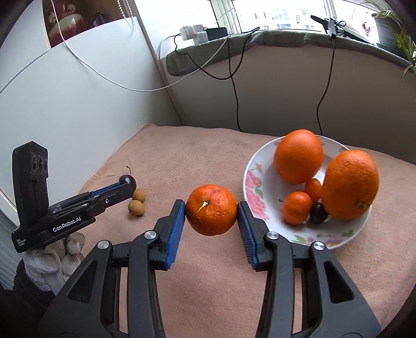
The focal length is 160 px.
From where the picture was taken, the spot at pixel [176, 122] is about sixty-one centimetres away.
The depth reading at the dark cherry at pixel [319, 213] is fourteen centimetres.
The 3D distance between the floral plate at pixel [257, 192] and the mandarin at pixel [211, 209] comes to ten centimetres.
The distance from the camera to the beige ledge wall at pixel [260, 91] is thirty-six centimetres.
